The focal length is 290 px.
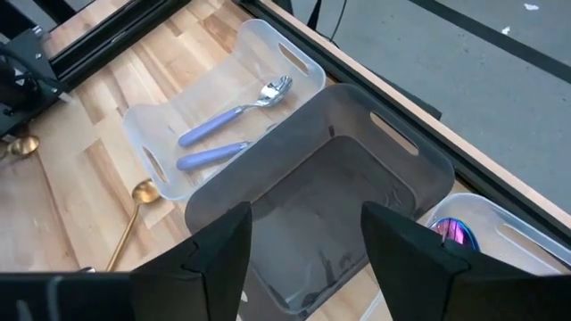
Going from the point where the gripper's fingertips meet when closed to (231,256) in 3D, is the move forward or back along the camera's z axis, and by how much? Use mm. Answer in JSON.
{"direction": "back", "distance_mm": 33}

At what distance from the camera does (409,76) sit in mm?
1295

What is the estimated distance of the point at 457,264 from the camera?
0.204 ft

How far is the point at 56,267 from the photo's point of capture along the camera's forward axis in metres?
0.353

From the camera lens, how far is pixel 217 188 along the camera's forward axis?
0.902 feet

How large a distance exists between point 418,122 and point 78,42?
1.819 feet

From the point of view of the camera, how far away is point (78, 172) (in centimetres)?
40.6

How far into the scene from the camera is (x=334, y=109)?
0.971 feet

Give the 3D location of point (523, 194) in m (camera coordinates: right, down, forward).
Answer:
(0.214, 0.030, 0.256)

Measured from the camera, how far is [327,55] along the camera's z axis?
1.208 feet

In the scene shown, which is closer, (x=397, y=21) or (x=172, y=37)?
(x=172, y=37)

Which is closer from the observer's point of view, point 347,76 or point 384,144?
point 384,144

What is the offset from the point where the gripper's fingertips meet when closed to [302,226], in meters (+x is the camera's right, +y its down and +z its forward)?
(0.010, 0.050, 0.197)

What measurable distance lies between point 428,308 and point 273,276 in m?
0.244

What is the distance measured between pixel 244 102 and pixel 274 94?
50 millimetres

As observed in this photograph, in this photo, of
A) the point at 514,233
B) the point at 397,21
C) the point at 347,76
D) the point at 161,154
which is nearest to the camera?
the point at 514,233

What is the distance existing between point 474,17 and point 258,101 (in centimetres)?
147.8

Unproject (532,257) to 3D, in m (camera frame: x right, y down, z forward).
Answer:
(0.209, 0.080, 0.241)

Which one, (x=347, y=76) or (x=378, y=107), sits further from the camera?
(x=347, y=76)

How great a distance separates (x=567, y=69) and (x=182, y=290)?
1.657m

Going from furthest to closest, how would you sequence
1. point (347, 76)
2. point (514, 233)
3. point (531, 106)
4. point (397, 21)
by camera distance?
point (397, 21) > point (531, 106) > point (347, 76) > point (514, 233)

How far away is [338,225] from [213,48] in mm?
323

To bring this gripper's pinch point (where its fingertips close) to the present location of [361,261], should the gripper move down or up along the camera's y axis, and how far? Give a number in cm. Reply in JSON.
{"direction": "down", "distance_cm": 7.8}

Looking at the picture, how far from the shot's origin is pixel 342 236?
0.965 feet

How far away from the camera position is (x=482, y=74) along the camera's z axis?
4.031ft

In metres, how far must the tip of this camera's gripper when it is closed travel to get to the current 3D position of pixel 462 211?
0.168

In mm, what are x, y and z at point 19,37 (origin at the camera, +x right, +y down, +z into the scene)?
(-483, -228, 527)
